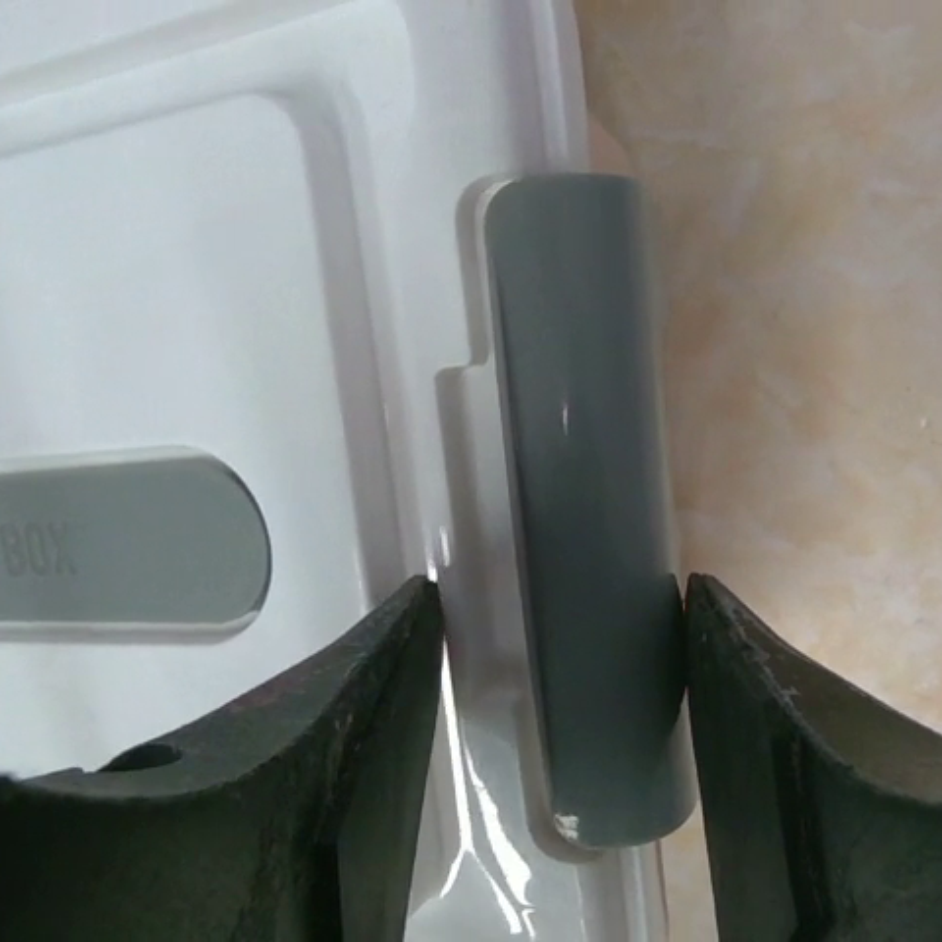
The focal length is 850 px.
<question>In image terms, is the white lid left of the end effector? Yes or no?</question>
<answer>yes</answer>
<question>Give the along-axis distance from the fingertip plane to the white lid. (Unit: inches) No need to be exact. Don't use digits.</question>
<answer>two inches</answer>
